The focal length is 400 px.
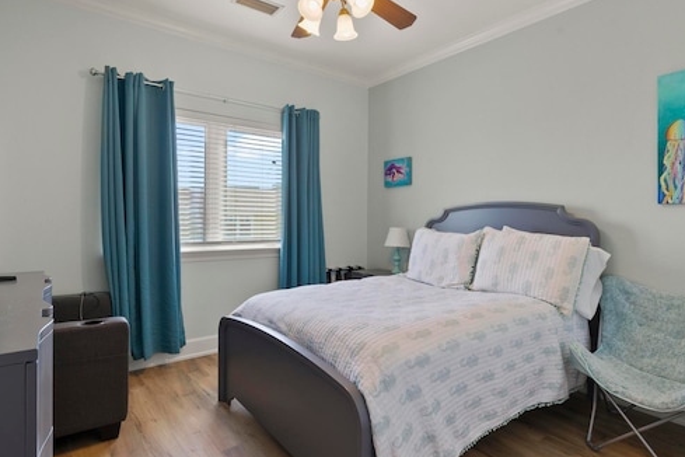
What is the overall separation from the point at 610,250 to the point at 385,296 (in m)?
1.49

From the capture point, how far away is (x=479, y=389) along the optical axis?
194 centimetres

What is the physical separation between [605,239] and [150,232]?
320 cm

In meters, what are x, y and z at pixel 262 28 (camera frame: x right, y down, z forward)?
(-0.65, -1.63, 3.20)

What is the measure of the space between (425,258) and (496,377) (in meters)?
1.28

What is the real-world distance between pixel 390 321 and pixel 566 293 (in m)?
1.20

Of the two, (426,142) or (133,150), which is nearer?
(133,150)

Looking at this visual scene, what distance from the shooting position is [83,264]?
286 cm

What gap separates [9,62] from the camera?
2.54 meters

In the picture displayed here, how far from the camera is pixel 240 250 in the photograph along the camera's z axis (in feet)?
11.9

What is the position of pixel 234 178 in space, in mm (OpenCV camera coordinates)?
(-984, -459, 3636)

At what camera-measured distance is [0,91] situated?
2524 mm

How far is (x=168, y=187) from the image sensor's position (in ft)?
10.1

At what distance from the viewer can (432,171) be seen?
149 inches

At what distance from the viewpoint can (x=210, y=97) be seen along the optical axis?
3383 mm

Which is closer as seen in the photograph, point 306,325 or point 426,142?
point 306,325

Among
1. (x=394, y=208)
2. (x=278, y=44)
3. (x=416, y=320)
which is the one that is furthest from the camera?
(x=394, y=208)

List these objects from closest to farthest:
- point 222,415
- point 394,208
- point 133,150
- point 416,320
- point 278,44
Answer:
point 416,320 < point 222,415 < point 133,150 < point 278,44 < point 394,208

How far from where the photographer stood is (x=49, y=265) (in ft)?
8.98

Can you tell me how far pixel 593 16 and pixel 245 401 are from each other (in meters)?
3.30

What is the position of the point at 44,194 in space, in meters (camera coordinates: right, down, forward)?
(-2.04, -0.24, 2.71)

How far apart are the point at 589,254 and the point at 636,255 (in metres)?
0.31

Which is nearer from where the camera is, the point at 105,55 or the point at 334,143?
the point at 105,55
